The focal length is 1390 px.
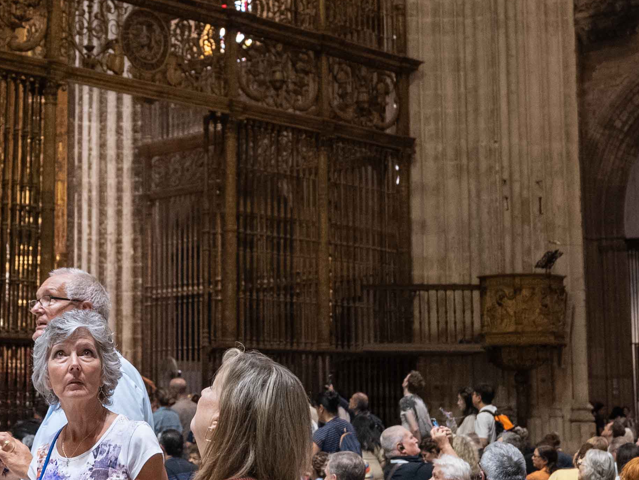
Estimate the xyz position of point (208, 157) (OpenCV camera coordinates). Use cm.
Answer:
(-123, -90, 1514)

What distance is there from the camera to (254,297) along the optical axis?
15211 mm

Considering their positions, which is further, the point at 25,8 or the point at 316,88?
the point at 316,88

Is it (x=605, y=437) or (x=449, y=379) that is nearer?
(x=605, y=437)

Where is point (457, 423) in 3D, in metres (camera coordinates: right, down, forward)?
(1.45, 1.96, 15.05)

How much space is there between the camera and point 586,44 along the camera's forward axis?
31.0 meters

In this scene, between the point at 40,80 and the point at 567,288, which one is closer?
the point at 40,80

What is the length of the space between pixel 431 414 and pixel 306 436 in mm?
13549

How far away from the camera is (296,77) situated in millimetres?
15977

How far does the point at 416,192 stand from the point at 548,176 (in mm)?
1595

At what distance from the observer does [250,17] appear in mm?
15304

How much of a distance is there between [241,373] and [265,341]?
1235 cm

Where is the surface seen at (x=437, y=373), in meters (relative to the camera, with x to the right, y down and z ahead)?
(1.37, 1.58, 16.72)

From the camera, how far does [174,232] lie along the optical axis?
15346mm

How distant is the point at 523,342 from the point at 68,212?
5.45 meters

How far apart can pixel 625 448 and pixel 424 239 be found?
23.9 feet

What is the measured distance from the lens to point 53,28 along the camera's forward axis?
520 inches

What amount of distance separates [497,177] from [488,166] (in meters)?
0.18

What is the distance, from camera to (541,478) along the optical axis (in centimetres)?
1013

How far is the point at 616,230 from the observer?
3079 centimetres

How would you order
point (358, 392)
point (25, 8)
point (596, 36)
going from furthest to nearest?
point (596, 36), point (358, 392), point (25, 8)

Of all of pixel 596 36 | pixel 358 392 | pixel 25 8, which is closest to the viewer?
pixel 25 8

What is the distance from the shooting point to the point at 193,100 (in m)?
14.7
